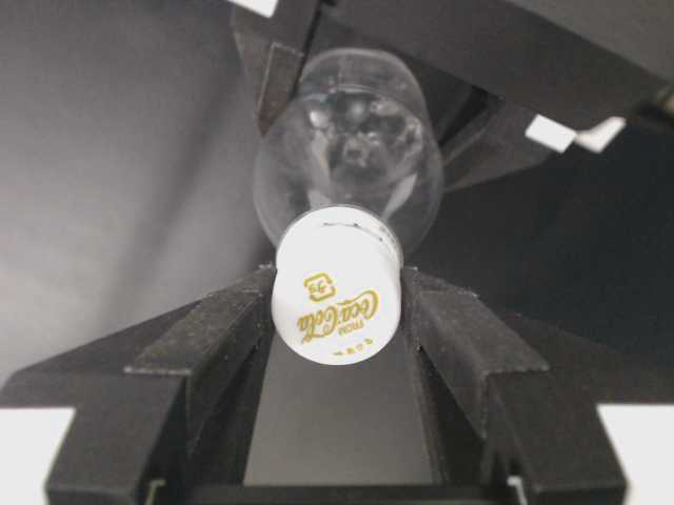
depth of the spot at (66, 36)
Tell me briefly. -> Somewhere near 321 mm.
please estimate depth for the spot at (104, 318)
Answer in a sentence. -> I'd estimate 383 mm.
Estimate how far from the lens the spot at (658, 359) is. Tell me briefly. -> Roughly 389 mm from the viewpoint.
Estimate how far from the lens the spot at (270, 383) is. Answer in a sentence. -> It's about 401 mm away.
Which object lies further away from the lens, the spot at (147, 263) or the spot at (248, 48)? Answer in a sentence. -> That's the spot at (147, 263).
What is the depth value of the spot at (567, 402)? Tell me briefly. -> Somewhere near 81 mm.
